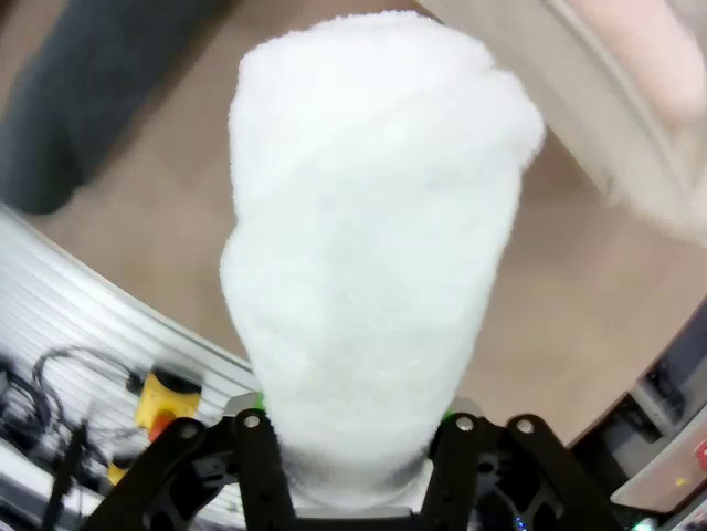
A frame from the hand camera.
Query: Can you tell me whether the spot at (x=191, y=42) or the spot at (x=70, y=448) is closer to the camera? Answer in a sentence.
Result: Out of the spot at (x=191, y=42) and the spot at (x=70, y=448), closest to the camera is the spot at (x=191, y=42).
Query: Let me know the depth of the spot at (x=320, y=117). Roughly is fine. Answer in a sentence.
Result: The range from the camera to the spot at (x=320, y=117) is 7 cm.
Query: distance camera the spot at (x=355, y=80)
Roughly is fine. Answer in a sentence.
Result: The estimated depth of the spot at (x=355, y=80) from the camera is 7 cm.
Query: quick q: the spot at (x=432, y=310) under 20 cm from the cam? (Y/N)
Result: Y
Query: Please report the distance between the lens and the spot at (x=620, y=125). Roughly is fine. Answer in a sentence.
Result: The range from the camera to the spot at (x=620, y=125) is 18 cm.
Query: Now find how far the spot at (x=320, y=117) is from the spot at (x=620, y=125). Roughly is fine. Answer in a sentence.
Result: As the crow flies, the spot at (x=620, y=125) to the spot at (x=320, y=117) is 20 cm.
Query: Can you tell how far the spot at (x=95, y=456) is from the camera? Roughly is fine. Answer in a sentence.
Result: In this image, the depth of the spot at (x=95, y=456) is roughly 57 cm.
